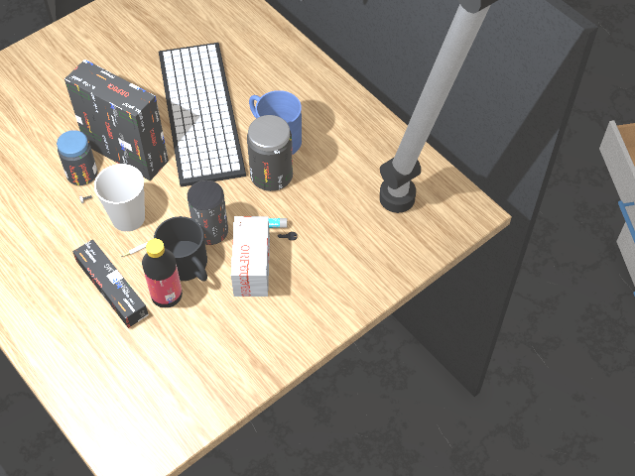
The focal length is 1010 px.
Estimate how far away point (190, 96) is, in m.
2.065
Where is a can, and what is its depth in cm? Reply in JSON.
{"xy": [208, 210], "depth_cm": 179.0}
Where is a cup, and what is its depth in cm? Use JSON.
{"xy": [120, 189], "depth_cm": 189.8}
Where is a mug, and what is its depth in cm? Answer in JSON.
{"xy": [184, 244], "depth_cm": 188.2}
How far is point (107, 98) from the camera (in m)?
1.827
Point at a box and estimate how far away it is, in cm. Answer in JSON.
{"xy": [117, 118], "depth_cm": 184.9}
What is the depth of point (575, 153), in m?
3.138
